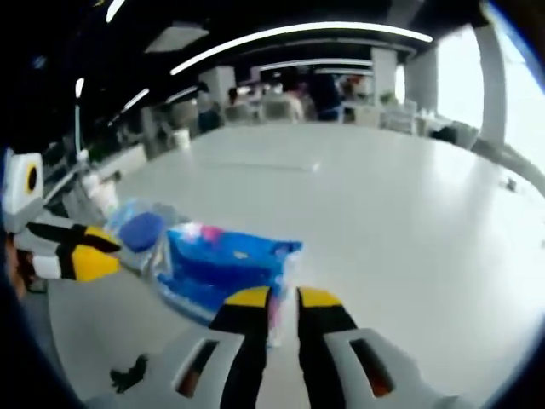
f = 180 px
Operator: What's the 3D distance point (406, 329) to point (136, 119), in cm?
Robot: Estimated: 518 cm.
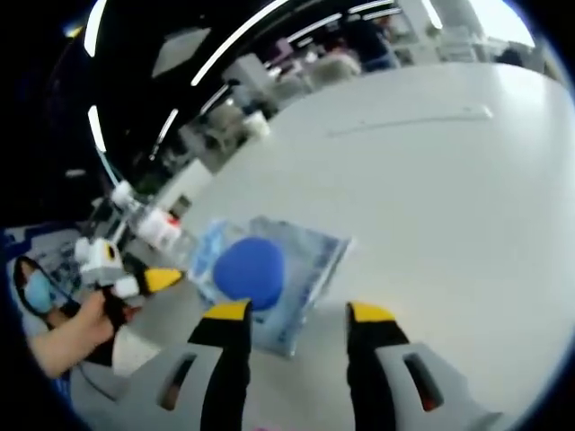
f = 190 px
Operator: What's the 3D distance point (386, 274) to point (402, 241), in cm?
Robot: Estimated: 3 cm.
